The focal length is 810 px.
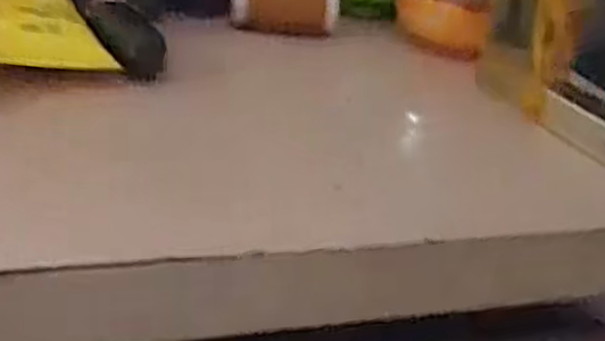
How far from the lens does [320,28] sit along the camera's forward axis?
0.433 meters

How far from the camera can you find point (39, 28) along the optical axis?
0.332 meters

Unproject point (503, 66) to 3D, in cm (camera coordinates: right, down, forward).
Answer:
(9.6, -5.0, 39.6)

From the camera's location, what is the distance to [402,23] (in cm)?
44.2

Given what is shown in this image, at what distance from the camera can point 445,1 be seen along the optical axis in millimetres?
428

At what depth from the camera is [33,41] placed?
1.071ft

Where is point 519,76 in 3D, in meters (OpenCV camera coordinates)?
(0.103, -0.045, 0.394)

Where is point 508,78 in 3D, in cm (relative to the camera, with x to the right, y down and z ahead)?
(9.9, -4.4, 39.6)

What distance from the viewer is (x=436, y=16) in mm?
432

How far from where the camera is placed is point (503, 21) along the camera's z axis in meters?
0.392

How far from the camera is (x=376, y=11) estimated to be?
0.457m

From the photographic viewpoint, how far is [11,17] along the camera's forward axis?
0.332m
